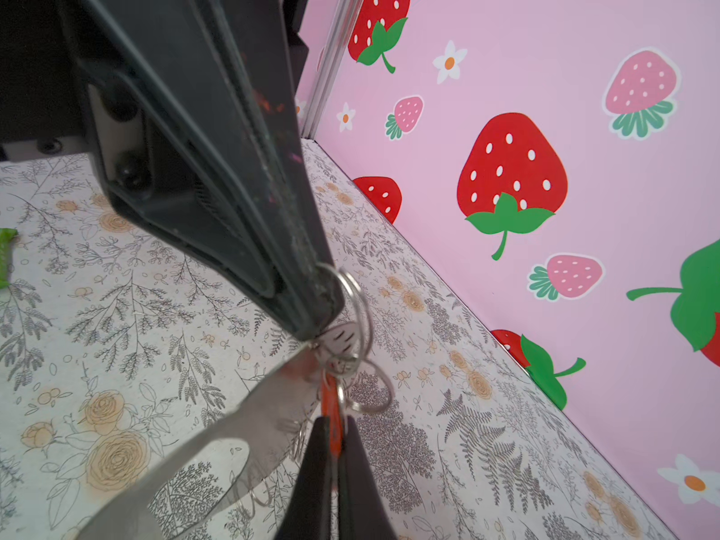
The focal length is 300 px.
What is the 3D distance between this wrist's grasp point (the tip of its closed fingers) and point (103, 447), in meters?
0.240

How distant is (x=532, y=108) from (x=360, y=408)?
19.34 inches

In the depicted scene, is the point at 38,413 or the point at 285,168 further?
the point at 38,413

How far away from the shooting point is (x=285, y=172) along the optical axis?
0.067 metres

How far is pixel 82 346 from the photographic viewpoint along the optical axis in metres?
0.253

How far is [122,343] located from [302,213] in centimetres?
30.3

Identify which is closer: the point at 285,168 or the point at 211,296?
the point at 285,168

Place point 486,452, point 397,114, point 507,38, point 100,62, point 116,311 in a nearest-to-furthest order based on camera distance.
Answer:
point 100,62, point 116,311, point 486,452, point 507,38, point 397,114

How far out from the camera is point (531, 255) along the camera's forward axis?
529mm

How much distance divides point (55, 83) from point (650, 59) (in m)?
0.589

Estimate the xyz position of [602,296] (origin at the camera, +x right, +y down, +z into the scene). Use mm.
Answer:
(354, 36, 477)

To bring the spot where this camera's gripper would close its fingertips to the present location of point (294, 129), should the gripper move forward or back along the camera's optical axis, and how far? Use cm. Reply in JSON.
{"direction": "back", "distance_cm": 2.5}

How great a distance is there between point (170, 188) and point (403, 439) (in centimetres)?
34.2

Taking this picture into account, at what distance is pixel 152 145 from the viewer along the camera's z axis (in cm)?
7.5

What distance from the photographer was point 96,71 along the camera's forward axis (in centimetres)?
5.7

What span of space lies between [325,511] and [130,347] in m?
0.296

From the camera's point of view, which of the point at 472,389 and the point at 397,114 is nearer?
the point at 472,389

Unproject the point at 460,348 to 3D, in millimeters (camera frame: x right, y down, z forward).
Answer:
(155, 115, 492)

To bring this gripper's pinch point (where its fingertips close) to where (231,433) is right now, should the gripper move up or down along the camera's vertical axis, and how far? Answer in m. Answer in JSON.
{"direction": "down", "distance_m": 0.090}

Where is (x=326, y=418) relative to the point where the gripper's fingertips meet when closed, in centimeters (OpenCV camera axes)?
(-0.1, -0.7, -0.4)

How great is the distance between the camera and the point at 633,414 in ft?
1.561

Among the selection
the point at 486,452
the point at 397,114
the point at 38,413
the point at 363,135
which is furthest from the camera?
the point at 363,135

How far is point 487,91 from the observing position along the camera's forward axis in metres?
0.531

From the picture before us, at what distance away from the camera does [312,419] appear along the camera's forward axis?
0.308 meters

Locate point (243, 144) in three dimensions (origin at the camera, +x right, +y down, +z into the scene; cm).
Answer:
(-2.5, -2.5, 6.1)

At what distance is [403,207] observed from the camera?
674 millimetres

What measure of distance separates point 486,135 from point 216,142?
579mm
